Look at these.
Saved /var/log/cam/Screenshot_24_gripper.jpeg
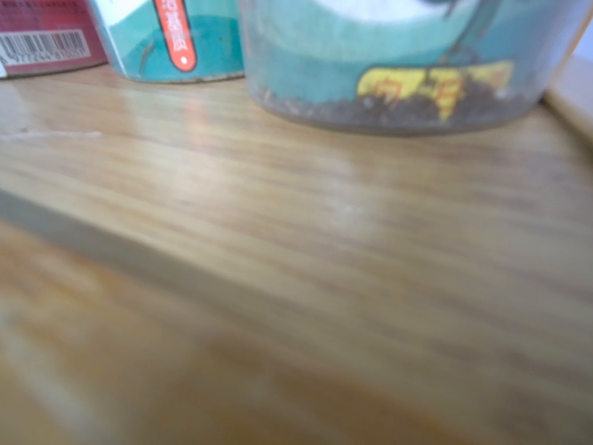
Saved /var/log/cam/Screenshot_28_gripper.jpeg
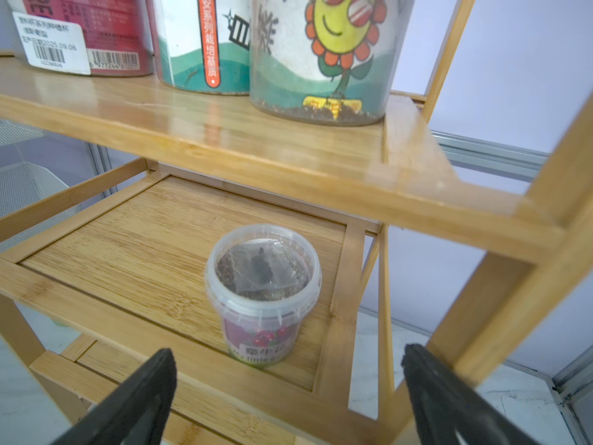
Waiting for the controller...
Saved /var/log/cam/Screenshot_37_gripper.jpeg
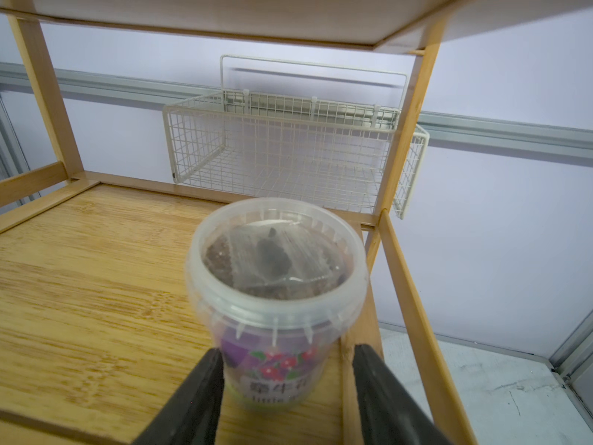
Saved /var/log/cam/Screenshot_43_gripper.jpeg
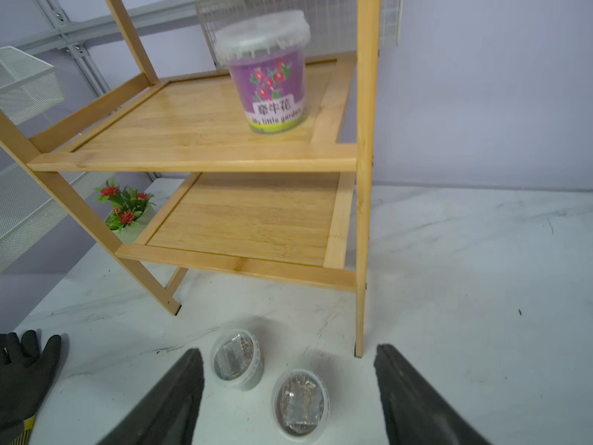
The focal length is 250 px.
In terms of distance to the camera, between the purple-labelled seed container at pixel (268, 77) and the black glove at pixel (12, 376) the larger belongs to the black glove.
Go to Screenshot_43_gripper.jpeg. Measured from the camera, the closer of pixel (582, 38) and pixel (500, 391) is pixel (500, 391).
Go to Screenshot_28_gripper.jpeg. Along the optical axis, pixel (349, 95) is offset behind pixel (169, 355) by 23 millimeters.
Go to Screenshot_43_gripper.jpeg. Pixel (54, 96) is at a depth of 466 millimeters.
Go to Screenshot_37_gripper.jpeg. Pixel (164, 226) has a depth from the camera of 211 millimeters.
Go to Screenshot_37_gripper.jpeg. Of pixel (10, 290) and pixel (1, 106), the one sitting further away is pixel (1, 106).
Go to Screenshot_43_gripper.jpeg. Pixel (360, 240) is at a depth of 201 millimeters.
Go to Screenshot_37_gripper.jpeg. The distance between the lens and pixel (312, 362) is 93 millimeters.
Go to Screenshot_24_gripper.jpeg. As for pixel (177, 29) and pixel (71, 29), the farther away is pixel (71, 29).
